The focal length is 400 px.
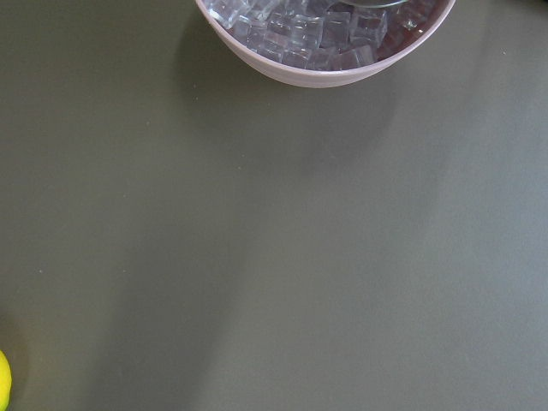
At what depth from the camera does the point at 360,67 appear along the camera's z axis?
0.930ft

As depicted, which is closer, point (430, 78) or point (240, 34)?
point (240, 34)

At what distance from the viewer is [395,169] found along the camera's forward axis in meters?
0.35

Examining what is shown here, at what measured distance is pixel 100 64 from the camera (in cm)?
35.3

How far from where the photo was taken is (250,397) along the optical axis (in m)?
0.33

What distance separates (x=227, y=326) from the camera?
0.33 m

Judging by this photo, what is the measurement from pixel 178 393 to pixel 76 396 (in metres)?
0.08

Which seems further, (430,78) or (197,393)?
(430,78)

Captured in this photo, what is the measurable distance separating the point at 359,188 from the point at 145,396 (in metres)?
0.25

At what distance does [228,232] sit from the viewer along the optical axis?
0.34 m

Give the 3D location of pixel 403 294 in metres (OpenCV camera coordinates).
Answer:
(0.110, 0.077, 0.339)

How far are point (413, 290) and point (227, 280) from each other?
159mm

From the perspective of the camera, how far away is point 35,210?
33.9 centimetres

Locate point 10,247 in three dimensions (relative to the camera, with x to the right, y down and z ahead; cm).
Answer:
(-22.5, 3.7, 33.5)

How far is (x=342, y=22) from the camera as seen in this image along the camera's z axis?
0.30m

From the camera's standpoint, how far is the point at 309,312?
33.6 cm

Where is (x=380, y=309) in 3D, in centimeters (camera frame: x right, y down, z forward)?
(9.0, 9.0, 33.7)

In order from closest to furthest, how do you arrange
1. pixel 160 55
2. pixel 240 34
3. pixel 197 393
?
pixel 240 34
pixel 197 393
pixel 160 55

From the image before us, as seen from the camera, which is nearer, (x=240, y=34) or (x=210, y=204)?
(x=240, y=34)

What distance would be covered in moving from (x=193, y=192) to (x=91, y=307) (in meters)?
0.13

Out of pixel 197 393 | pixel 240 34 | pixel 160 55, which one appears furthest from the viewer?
pixel 160 55

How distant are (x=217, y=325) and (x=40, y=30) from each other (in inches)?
12.05

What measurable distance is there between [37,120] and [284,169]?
22.1 centimetres
